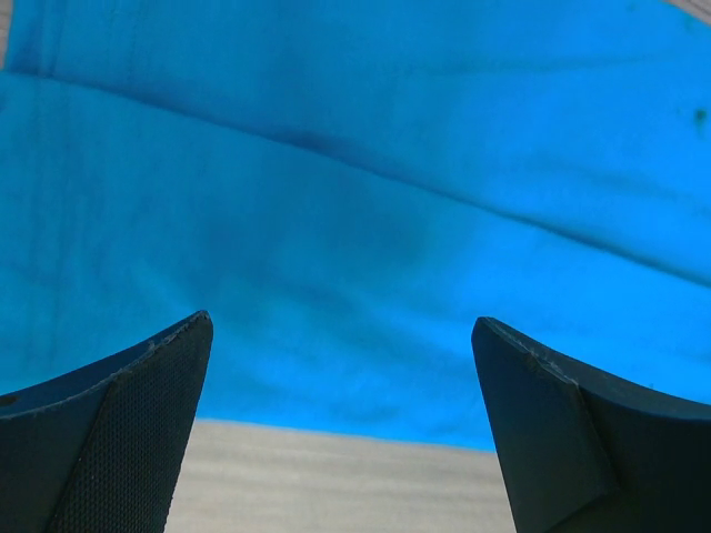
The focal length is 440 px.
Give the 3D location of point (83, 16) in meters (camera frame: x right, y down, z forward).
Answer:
(-0.081, -0.075, 0.128)

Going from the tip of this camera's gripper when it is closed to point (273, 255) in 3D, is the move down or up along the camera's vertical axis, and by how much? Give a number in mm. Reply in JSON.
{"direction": "up", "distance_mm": 23}

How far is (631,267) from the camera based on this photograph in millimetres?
217

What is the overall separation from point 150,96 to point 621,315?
23.8 centimetres

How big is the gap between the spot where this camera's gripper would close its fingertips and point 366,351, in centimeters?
4.7

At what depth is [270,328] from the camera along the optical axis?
0.177 metres

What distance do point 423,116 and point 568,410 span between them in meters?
0.119

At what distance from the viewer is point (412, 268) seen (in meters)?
0.185

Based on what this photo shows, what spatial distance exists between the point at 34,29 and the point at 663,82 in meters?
0.237

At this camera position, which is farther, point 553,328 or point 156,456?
point 553,328

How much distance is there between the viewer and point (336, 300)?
0.594ft

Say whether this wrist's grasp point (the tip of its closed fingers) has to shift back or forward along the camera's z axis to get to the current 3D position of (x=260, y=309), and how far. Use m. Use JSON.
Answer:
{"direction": "forward", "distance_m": 0.024}

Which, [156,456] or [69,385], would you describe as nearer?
[69,385]

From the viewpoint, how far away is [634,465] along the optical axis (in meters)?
0.067

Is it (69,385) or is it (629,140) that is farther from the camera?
(629,140)

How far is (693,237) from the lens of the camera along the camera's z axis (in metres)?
0.220

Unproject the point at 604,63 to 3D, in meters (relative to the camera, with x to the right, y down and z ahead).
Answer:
(0.103, -0.085, 0.179)

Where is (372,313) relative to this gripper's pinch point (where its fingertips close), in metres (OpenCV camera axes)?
(0.010, 0.001, 0.038)

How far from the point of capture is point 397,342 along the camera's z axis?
0.195 metres

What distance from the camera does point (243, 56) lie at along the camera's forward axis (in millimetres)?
144

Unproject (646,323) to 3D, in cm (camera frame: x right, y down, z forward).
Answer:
(15.7, 3.0, 23.4)

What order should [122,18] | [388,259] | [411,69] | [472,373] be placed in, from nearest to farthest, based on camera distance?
1. [122,18]
2. [411,69]
3. [388,259]
4. [472,373]

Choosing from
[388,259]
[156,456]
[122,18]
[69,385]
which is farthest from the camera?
[388,259]

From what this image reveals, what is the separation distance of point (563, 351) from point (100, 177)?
22.1 cm

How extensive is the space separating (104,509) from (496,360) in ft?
0.333

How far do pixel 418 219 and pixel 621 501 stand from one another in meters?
0.124

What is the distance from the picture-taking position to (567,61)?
17.5cm
